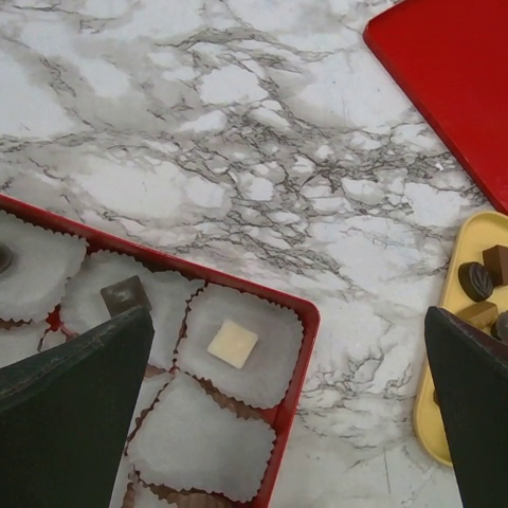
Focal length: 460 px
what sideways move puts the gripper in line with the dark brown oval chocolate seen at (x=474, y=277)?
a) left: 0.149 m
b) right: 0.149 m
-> b
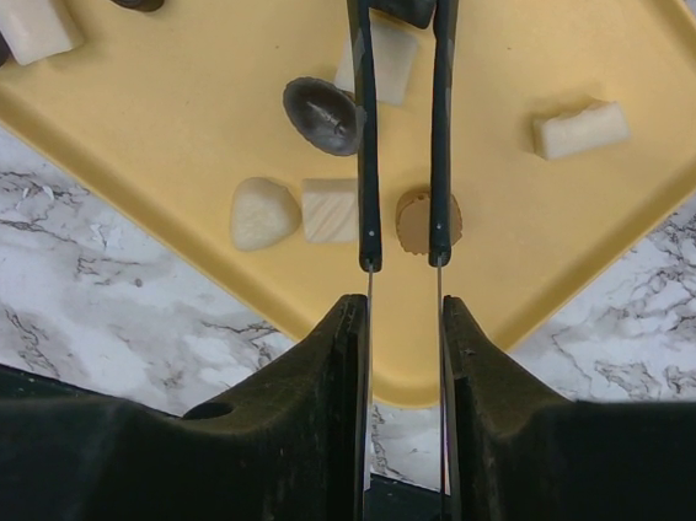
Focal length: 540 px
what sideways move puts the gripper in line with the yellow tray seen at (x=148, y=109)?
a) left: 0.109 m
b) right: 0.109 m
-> a
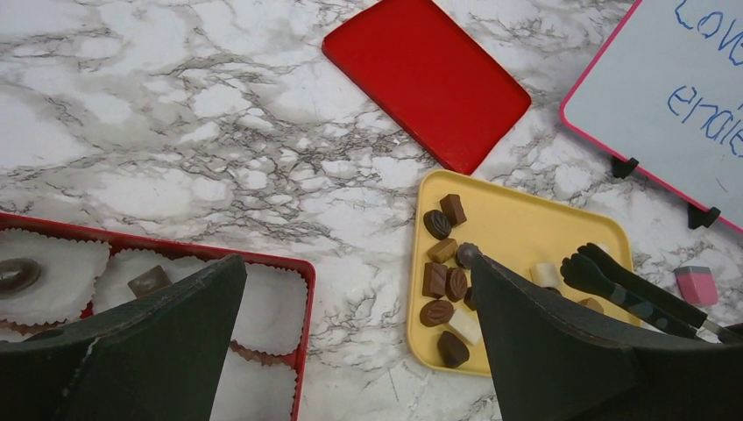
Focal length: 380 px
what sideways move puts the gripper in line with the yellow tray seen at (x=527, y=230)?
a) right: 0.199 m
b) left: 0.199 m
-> a
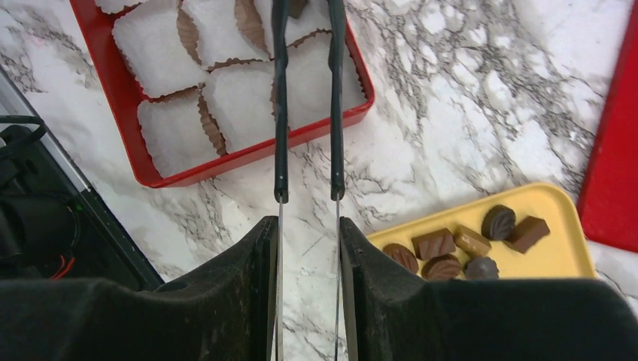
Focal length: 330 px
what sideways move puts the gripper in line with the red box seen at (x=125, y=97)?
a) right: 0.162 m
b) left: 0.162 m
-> b
